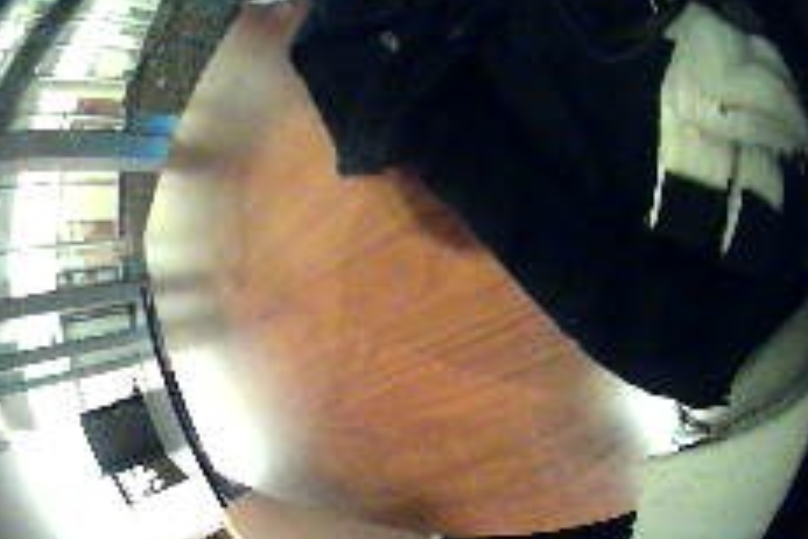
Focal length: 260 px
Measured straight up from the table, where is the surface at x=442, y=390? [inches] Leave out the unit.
0.0

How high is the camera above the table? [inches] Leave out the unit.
5.0

